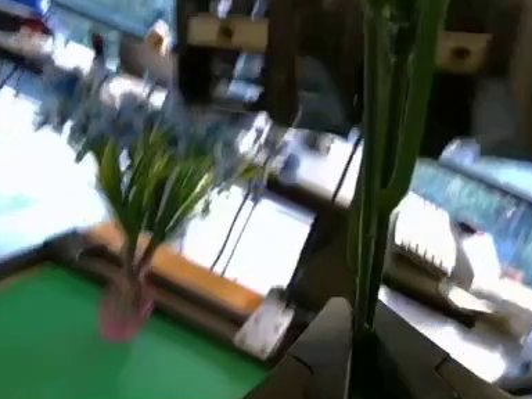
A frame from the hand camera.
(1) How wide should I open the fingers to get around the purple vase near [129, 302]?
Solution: Probably around 5.6 cm.
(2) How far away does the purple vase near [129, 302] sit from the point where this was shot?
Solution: It's roughly 50.9 cm from the lens.
